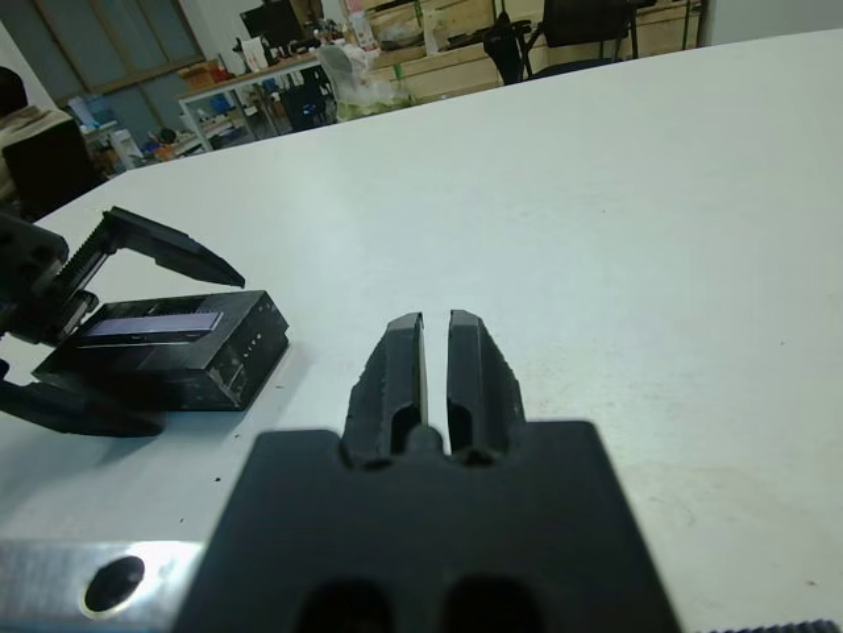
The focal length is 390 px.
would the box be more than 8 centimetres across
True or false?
false
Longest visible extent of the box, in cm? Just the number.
11.9
